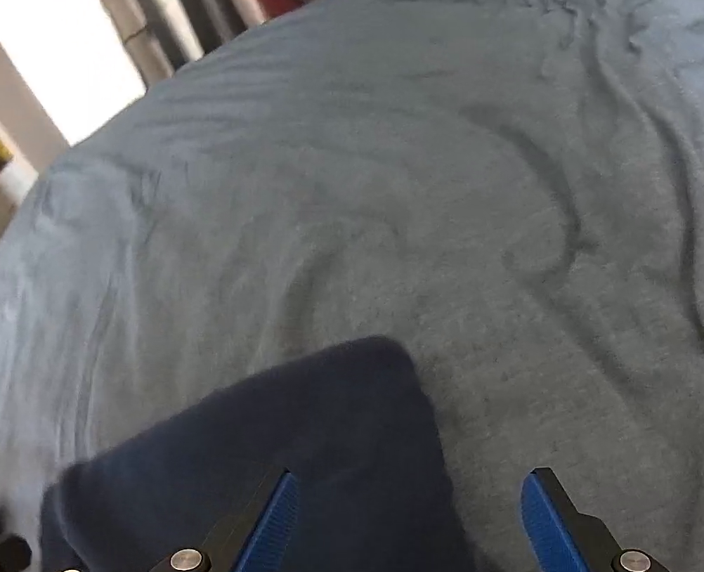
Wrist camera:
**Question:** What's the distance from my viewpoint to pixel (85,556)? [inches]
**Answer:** 6.1 inches

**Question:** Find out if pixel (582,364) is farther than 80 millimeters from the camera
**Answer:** Yep

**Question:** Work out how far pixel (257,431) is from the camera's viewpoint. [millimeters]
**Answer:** 172 millimeters

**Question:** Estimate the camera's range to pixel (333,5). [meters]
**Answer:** 0.905 meters

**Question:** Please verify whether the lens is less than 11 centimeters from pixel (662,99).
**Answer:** Nope

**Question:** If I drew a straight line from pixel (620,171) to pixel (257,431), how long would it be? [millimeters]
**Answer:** 258 millimeters

